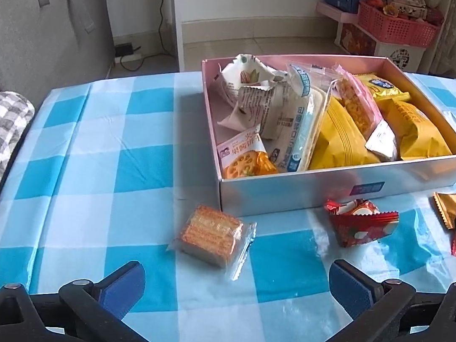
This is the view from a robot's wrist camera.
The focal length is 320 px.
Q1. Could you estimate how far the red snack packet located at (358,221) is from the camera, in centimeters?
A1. It's about 21.1 cm away.

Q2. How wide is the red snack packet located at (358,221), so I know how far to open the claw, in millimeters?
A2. It measures about 33 mm.

